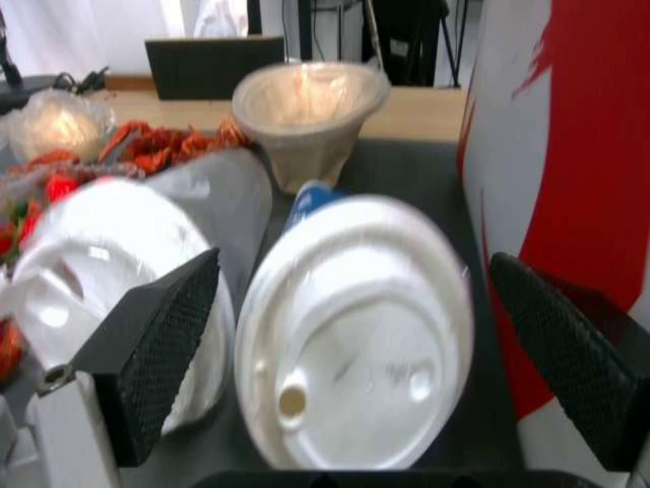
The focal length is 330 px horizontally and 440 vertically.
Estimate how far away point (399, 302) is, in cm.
11.3
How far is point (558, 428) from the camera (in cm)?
11.8
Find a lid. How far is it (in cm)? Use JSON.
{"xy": [355, 332], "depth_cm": 11.4}
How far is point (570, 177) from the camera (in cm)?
11.2
